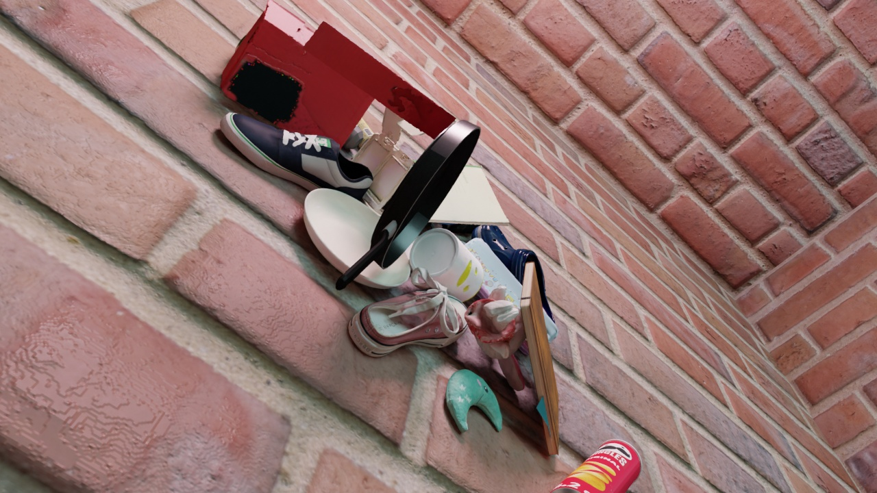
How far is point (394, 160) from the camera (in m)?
0.957
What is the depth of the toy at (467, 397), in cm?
82.6
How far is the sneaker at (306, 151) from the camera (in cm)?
92.2
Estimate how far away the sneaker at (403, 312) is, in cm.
83.8
